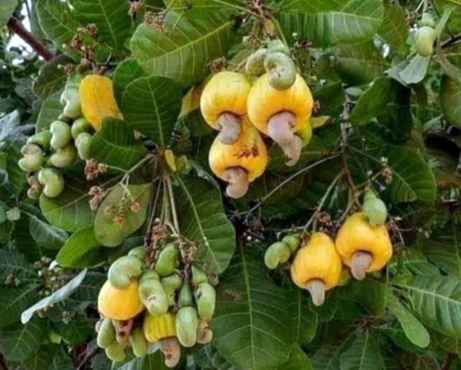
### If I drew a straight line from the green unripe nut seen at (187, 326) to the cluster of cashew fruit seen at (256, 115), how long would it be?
roughly 0.25 metres

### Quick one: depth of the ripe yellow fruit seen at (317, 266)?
It's roughly 1.60 metres from the lens.

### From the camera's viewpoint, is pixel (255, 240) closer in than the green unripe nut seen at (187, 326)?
No.

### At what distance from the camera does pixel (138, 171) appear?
Its depth is about 1.73 metres.

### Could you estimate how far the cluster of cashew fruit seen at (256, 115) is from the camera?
Close to 1.42 metres.

